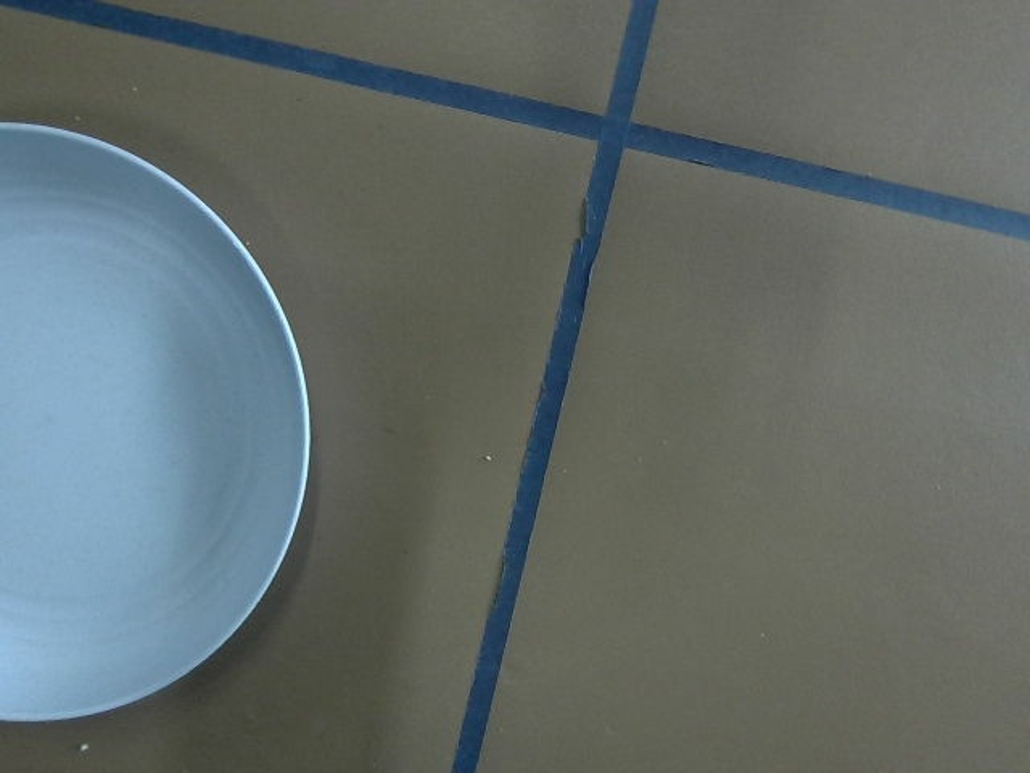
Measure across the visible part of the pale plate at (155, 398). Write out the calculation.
Real span: about 20.2 cm
Opposite edges: (154, 168), (154, 690)
Span in pixels = 690 - 168 = 522 px
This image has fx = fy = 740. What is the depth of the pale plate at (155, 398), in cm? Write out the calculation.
Distance from the camera = focal length * real span / span in pixels = 740 * 20.2 / 522 = 28.6 cm
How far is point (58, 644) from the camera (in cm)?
30.0
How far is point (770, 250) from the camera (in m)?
0.30
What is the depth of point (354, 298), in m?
0.31
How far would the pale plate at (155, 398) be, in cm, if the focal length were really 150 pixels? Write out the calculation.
Distance from the camera = focal length * real span / span in pixels = 150 * 20.2 / 522 = 5.8 cm
